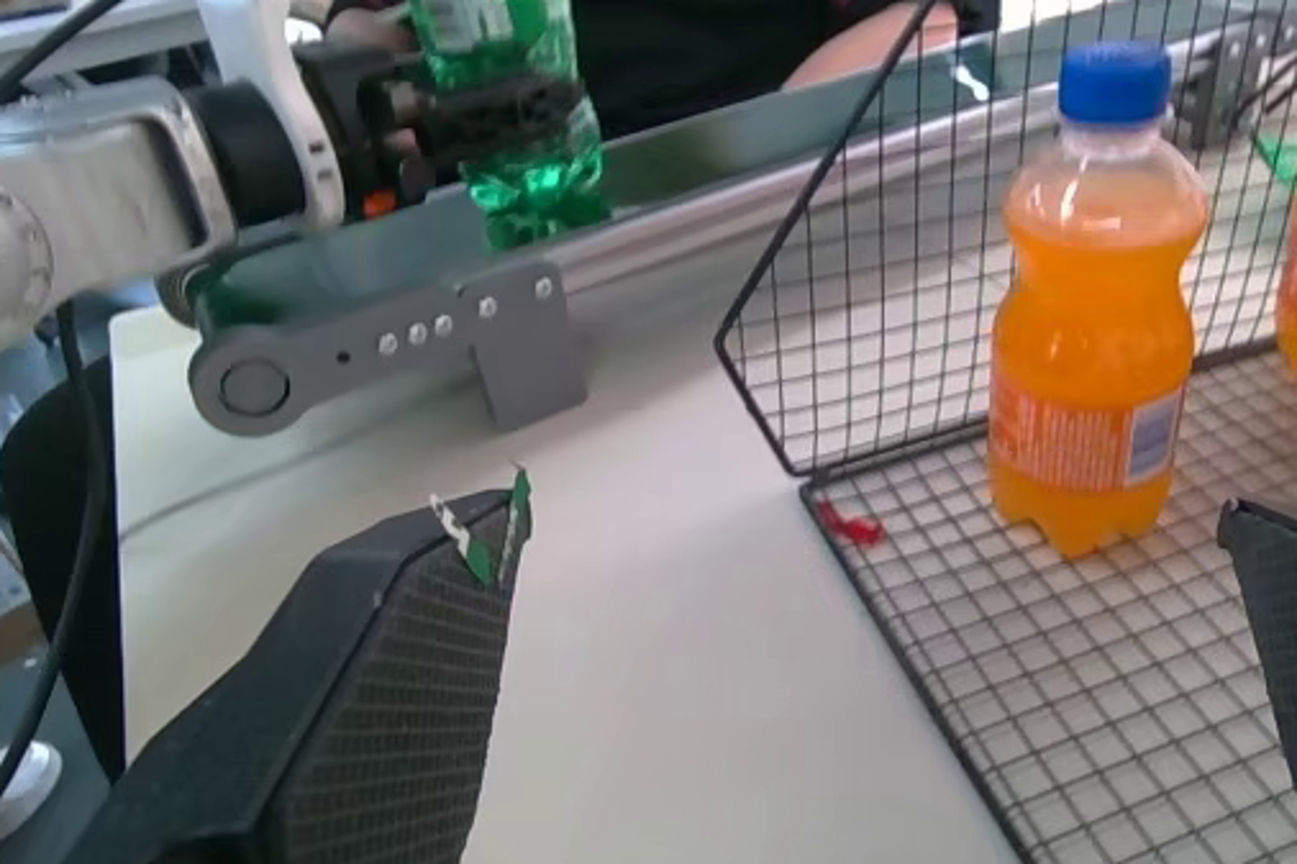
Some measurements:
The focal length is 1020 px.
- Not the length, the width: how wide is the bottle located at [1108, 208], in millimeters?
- I'd say 51 mm.
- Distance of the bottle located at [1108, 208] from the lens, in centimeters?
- Around 27.4 cm.
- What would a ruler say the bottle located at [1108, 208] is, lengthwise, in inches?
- Estimated 6.3 in.
